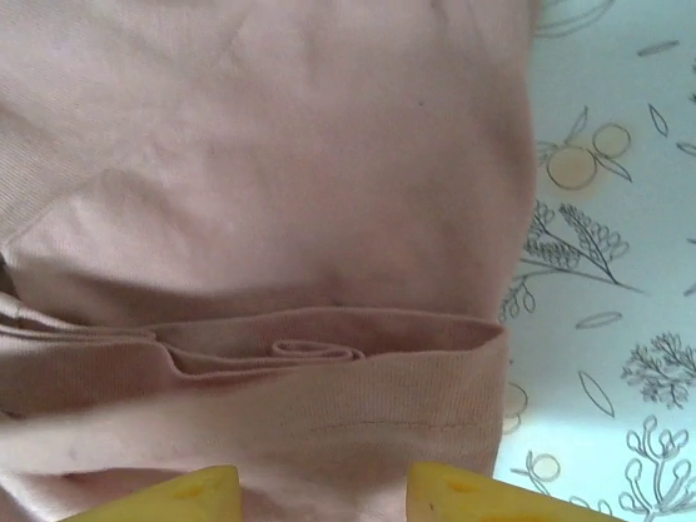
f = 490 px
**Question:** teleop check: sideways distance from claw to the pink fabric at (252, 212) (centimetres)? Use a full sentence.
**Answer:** The side offset from the fingertips to the pink fabric at (252, 212) works out to 1.7 cm to the left.

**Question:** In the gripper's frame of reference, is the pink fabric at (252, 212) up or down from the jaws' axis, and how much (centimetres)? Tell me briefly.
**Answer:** It's 4.0 cm up.

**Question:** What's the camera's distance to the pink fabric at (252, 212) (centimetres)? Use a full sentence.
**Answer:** The distance from the camera to the pink fabric at (252, 212) is 12.3 cm.

